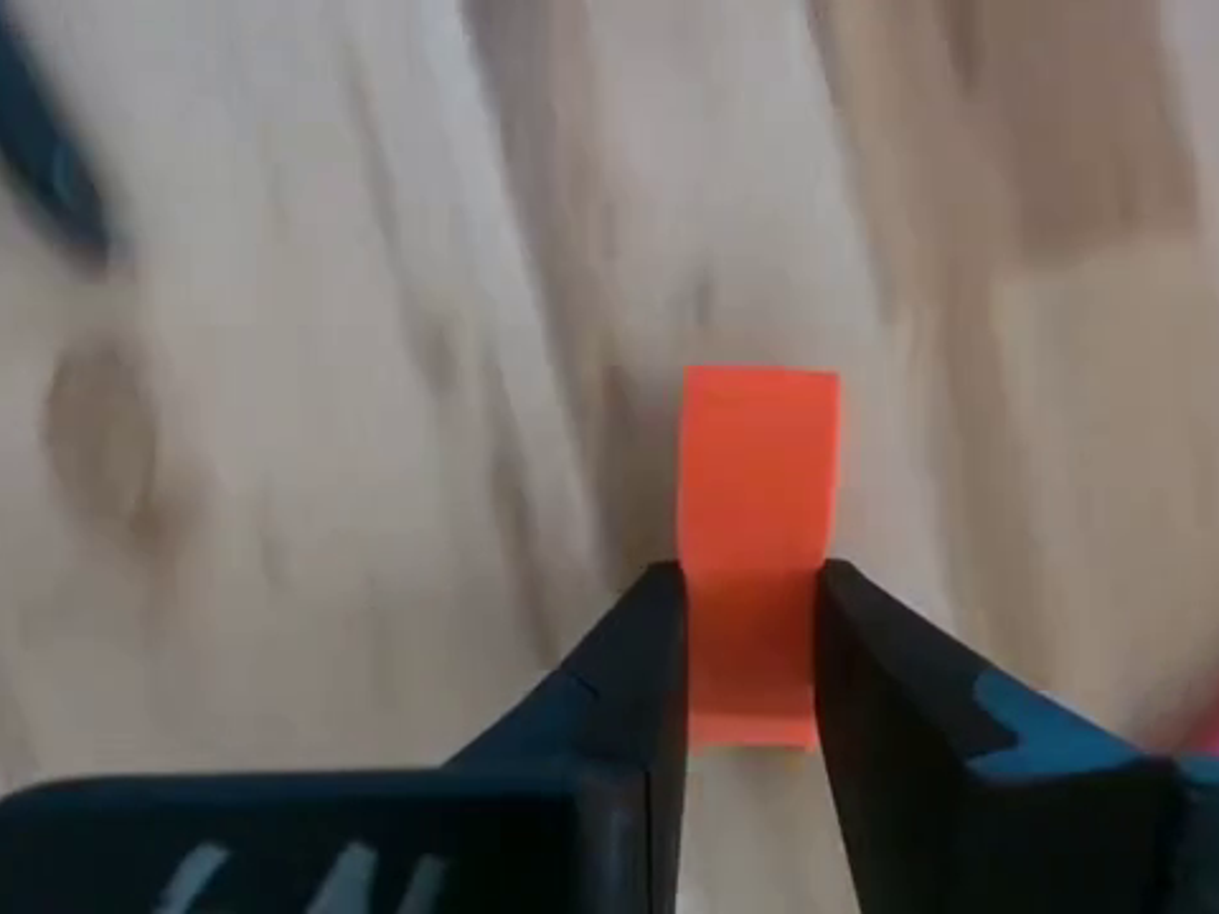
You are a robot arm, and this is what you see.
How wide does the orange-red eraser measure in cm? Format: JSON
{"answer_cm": 1.7}
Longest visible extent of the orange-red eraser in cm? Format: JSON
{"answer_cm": 4.5}
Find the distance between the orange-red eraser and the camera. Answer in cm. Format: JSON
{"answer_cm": 9.6}
